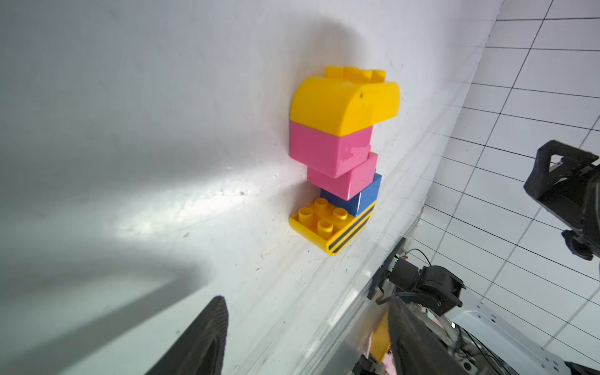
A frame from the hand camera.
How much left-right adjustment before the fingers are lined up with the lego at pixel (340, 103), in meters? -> Roughly 0.013 m right for the lego at pixel (340, 103).
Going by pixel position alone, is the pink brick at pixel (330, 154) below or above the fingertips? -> The pink brick at pixel (330, 154) appears above the fingertips in the 2D image.
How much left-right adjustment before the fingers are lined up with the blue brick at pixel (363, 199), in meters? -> Roughly 0.035 m right for the blue brick at pixel (363, 199).
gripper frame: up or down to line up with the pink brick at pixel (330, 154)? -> In the tool frame, pointing straight at the pink brick at pixel (330, 154) requires the gripper to move up.
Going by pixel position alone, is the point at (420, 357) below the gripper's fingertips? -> Yes.
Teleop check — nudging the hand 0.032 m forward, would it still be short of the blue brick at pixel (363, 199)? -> Yes.
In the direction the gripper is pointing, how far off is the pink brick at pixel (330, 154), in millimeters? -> Approx. 32 mm.
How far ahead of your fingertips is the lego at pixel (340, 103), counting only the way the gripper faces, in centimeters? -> Still 3.3 cm.
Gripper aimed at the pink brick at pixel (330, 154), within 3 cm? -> No.
